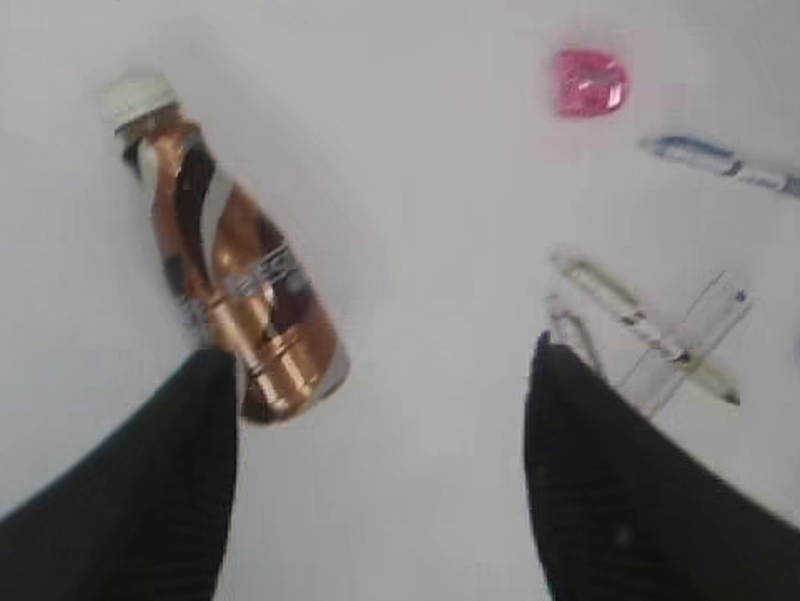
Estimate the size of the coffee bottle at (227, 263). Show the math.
Actual size ≈ 16.3 cm
Opposite edges: (119, 81), (311, 406)
Size in the image = √((311 - 119)² + (406 - 81)²) = 377 px
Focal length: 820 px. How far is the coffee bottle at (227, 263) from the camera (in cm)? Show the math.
Depth = focal length · actual size / size in the image = 820 · 16.3 / 377 = 35.5 cm
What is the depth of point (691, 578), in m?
0.07
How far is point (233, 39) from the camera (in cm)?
39.8
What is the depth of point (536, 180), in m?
0.44
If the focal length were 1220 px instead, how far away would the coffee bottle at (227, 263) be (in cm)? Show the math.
Depth = focal length · actual size / size in the image = 1220 · 16.3 / 377 = 52.7 cm
